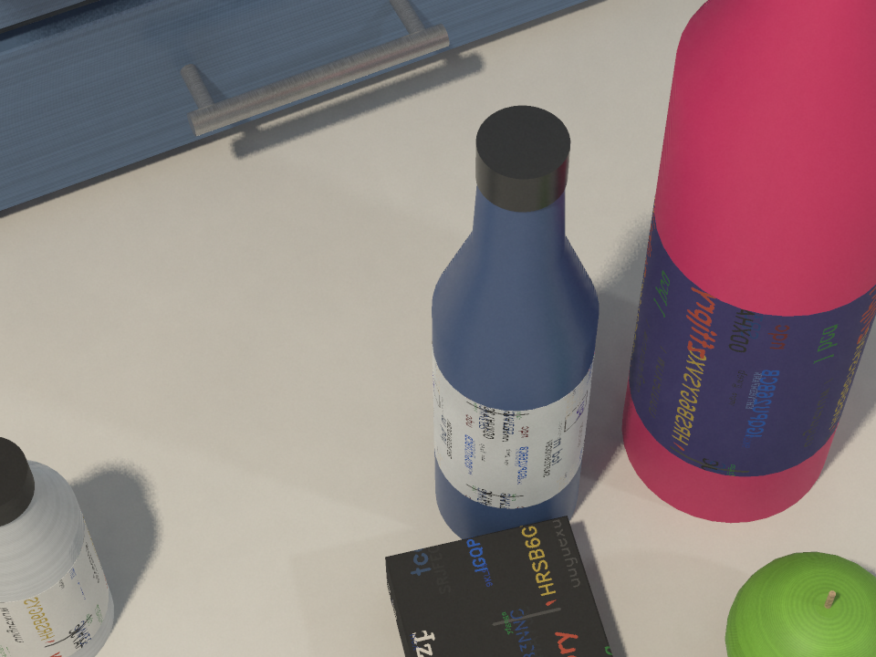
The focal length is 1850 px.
Question: Need depth of the bottle seen at [513, 338] from the camera. Write numbers in words.
Answer: Six hundred thirty-five millimetres.

Question: Could you estimate how far pixel [642, 205] is from the camera? Write numbers in words.
Answer: Eight hundred fifty-eight millimetres.

Question: Camera-to-pixel [93, 73] range? Write numbers in words.
Answer: Eight hundred two millimetres.

Question: Estimate how far pixel [53, 37] lies from pixel [856, 334] in the physical scene. Write numbers in words.
Answer: Three hundred fifty-three millimetres.

Question: Estimate depth: pixel [778, 577]. Write numbers in words.
Answer: Six hundred ninety-two millimetres.

Question: Between pixel [53, 37] and pixel [856, 334], which is nearer the lens?
Answer: Pixel [856, 334].

Question: Distance from camera to pixel [596, 441] minus distance to pixel [801, 28]: what is it? Write numbers in words.
Answer: Two hundred thirty-seven millimetres.

